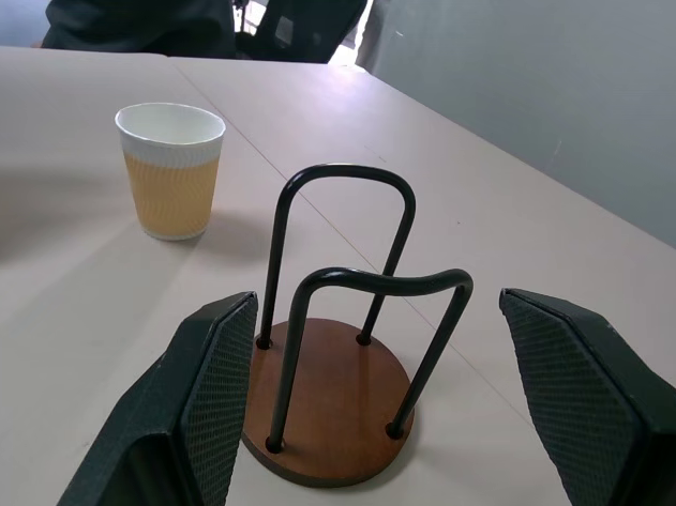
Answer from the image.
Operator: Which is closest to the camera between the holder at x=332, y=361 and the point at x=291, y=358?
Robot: The point at x=291, y=358.
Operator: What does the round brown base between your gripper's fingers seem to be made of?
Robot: The round base seems to be made of wood.
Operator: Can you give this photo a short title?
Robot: Stand and cup on a table
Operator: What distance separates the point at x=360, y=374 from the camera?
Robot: 25.0 centimetres.
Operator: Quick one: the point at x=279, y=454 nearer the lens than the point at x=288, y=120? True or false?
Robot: True.
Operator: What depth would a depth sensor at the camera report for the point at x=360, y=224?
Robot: 39.8 centimetres.
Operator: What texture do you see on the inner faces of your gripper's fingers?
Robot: They have a fine, grid-like texture.
